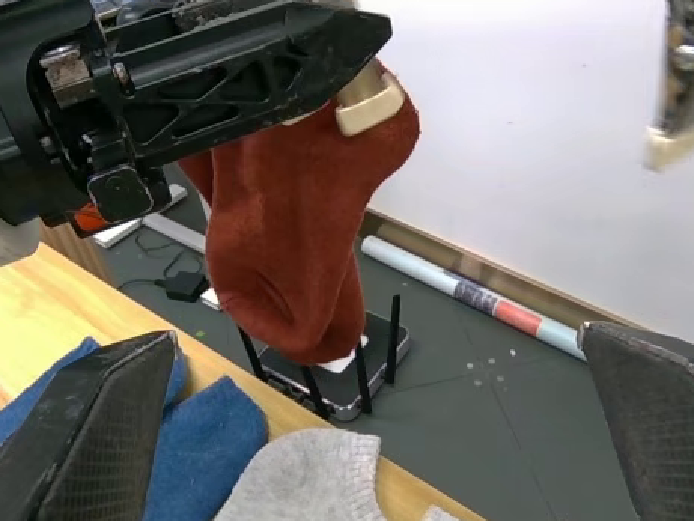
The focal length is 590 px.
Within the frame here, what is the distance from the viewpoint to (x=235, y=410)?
34.9cm

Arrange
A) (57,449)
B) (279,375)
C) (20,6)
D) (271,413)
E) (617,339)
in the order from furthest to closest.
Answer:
(279,375) > (271,413) > (20,6) > (617,339) > (57,449)

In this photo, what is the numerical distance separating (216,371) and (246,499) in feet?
0.31

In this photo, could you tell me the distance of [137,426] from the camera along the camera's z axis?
8.4cm

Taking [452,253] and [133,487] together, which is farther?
[452,253]

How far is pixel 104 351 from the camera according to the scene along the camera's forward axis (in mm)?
87

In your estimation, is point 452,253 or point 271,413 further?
point 452,253

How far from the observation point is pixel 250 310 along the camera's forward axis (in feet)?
0.95

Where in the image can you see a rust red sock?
(306, 231)

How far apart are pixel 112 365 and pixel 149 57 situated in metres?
0.09

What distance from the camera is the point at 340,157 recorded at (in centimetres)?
20.5

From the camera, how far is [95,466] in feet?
0.23

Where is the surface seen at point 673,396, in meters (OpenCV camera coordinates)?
(0.043, 0.018, 0.078)

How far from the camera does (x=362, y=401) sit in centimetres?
105.7

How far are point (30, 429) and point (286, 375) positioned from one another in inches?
41.32

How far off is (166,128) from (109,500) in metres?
0.10

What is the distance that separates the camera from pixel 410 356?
116.7cm

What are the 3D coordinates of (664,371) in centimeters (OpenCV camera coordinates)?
(4.3, 1.5, 8.0)
